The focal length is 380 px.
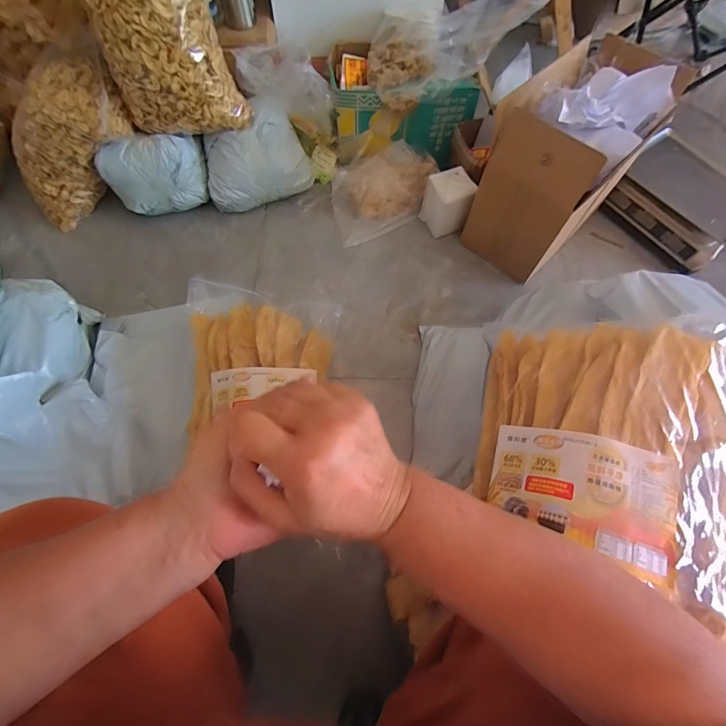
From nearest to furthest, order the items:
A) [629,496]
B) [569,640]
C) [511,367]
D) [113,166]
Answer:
[569,640] → [629,496] → [511,367] → [113,166]

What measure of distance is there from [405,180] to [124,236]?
762mm

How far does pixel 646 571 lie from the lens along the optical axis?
0.402m

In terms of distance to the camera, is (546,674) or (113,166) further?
(113,166)

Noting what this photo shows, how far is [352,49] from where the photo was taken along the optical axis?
38.61 inches

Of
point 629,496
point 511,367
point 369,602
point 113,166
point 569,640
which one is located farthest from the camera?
point 113,166

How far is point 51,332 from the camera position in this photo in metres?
0.711

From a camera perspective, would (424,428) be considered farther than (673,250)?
No

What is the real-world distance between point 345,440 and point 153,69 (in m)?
0.931

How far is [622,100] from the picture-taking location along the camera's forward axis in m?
0.676

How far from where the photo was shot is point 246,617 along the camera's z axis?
0.677 metres

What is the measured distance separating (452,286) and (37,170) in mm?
1007

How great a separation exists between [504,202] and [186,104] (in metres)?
0.719

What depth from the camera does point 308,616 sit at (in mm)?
690

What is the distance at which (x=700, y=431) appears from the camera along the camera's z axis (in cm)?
47.2

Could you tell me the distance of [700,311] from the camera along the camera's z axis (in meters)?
0.529

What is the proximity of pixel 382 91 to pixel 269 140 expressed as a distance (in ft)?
0.941

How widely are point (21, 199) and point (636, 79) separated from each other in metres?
1.464

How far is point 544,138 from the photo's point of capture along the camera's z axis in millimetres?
685

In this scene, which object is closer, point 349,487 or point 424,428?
point 349,487

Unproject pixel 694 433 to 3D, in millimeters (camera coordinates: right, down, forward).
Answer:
(407, 87, 466)

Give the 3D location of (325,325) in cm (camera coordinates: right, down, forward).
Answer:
(-8.5, -8.7, 87.1)

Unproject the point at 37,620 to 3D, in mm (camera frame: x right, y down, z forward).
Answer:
(-173, 136, 201)
